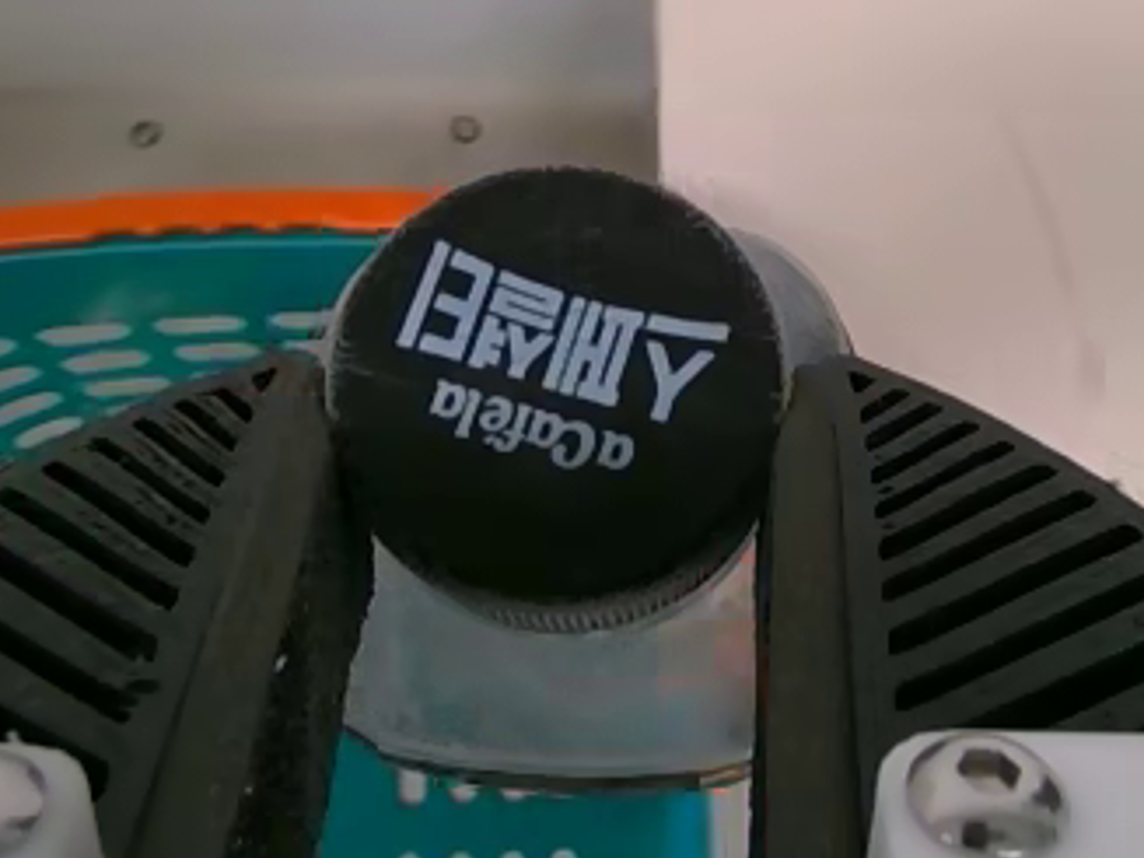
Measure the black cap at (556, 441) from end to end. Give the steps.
Actual size: about 3.9 cm
Opposite edges: (556, 169), (556, 625)
Apparent size = 625 - 169 = 456 px
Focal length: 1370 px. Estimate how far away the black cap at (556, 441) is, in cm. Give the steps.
Depth = focal length * actual size / apparent size = 1370 * 3.9 / 456 = 11.7 cm
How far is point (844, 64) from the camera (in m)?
0.445
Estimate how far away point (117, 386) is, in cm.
44.3
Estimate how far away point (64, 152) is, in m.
0.599
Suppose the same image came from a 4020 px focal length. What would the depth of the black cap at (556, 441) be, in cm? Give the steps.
Depth = focal length * actual size / apparent size = 4020 * 3.9 / 456 = 34.4 cm
